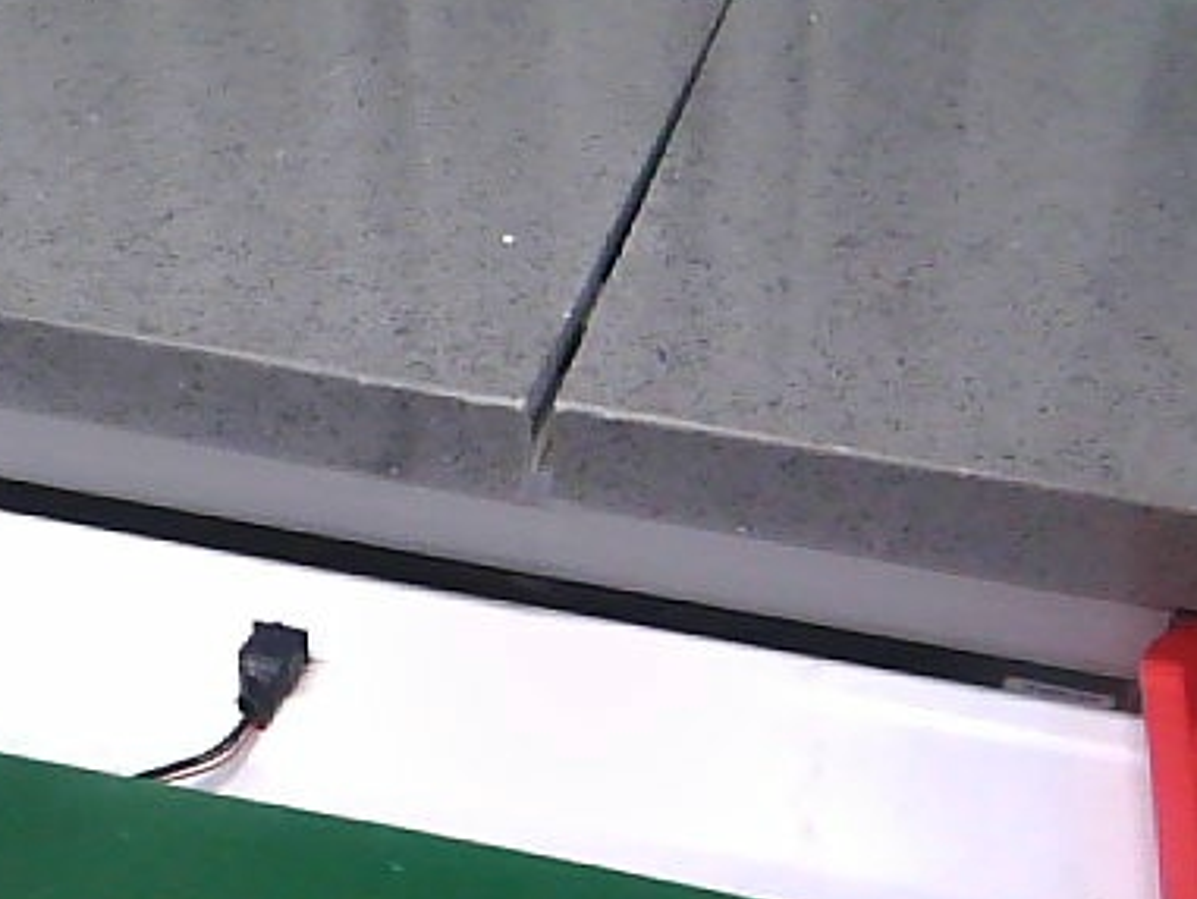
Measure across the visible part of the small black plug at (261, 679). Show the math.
Real size ≈ 3.5 cm
Edges: (245, 713), (289, 626)
Size in pixels = sqrt((289 - 245)^2 + (713 - 626)^2) = 97 px
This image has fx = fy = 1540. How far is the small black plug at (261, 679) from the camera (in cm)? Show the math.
Depth = focal length * real size / size in pixels = 1540 * 3.5 / 97 = 55.6 cm
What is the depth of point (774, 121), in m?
0.681
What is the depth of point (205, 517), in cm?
60.0
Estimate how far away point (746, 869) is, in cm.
49.0
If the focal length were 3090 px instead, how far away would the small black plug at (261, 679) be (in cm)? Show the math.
Depth = focal length * real size / size in pixels = 3090 * 3.5 / 97 = 111.5 cm
